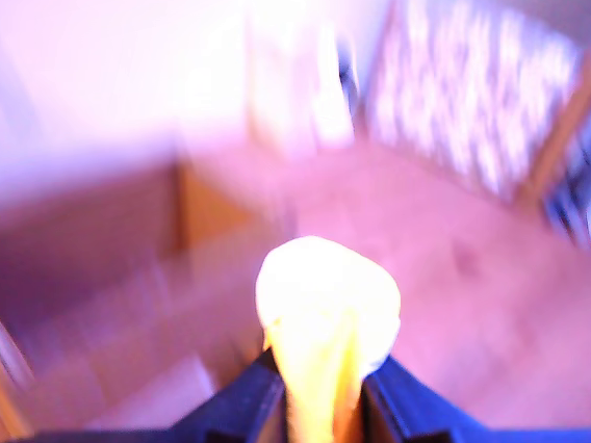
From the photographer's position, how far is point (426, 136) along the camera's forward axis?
72.3 centimetres

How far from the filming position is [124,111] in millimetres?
602

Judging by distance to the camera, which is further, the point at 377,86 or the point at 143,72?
the point at 377,86

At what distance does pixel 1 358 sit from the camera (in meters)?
0.18

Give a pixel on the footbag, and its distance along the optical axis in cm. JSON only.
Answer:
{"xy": [327, 326], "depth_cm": 9.0}

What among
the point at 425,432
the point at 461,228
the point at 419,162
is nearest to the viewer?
the point at 425,432

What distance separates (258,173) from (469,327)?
31.2cm

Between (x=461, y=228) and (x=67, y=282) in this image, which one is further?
(x=461, y=228)

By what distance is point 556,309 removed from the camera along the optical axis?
0.46 meters

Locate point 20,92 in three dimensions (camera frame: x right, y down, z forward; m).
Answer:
(-0.294, -0.138, 0.515)

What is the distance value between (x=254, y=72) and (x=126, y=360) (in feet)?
1.77

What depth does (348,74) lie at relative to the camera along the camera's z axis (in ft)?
2.26

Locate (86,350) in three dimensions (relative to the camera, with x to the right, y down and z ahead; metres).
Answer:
(-0.083, 0.052, 0.189)

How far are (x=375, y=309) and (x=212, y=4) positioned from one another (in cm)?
58.6

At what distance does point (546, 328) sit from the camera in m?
0.44

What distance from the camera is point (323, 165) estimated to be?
0.63m

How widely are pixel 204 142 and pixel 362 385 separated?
1.906 feet

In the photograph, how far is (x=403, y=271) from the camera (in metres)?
0.48
